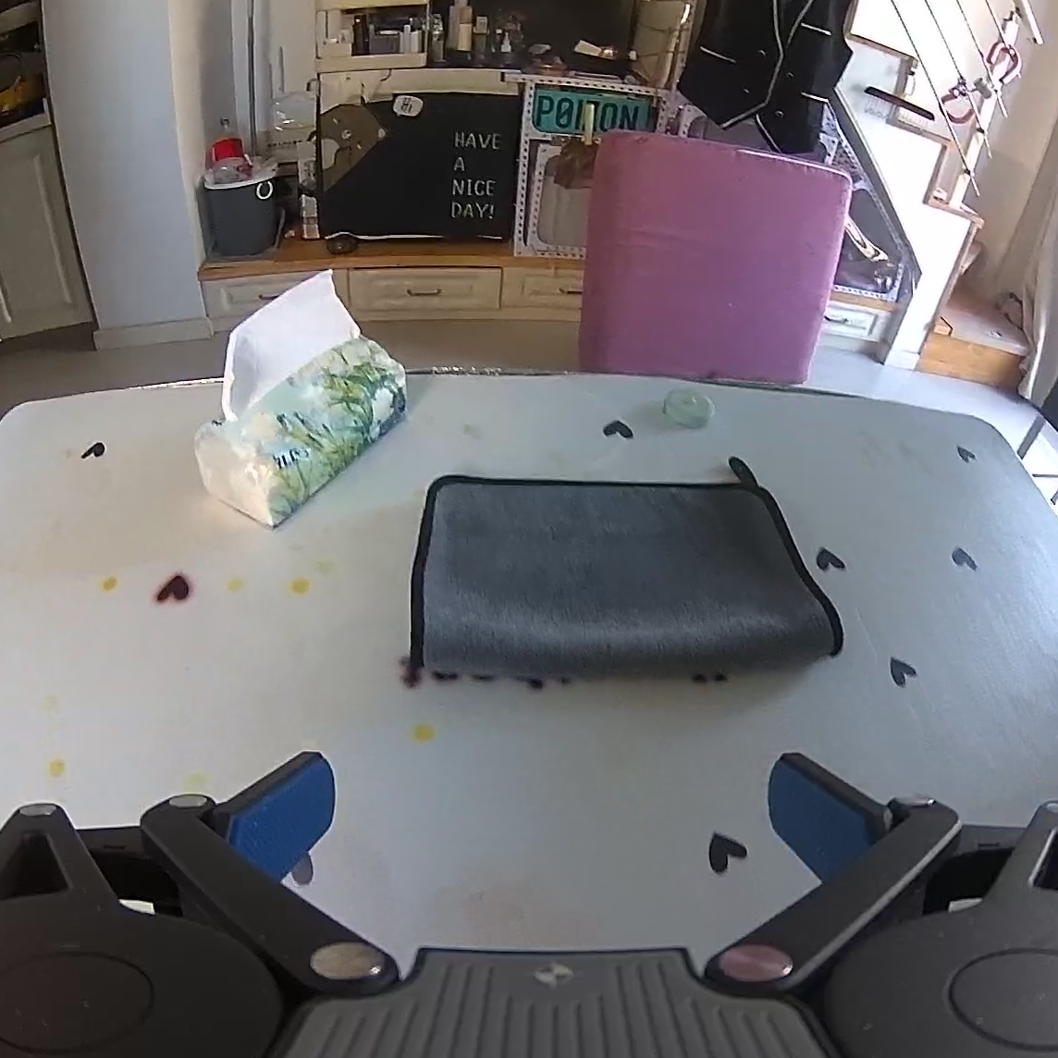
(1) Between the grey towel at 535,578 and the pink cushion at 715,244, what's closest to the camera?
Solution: grey towel
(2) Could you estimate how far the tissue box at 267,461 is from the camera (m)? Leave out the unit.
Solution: 0.461
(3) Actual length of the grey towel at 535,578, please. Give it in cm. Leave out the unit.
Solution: 29.2
